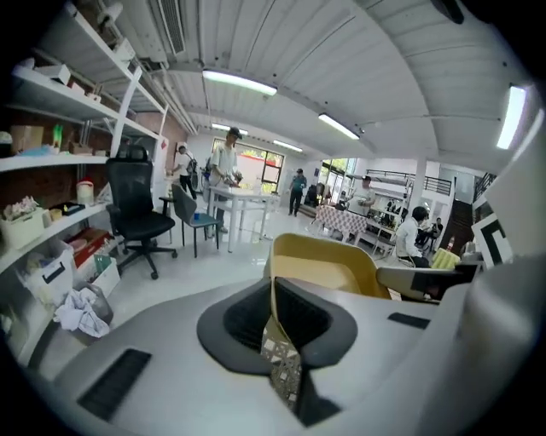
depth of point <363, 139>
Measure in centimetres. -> Close to 279.2cm.
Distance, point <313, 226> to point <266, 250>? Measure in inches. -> Just about 89.3in.
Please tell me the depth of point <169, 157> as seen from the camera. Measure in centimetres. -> About 316.6cm from the camera.
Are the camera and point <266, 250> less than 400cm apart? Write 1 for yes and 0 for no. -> 1
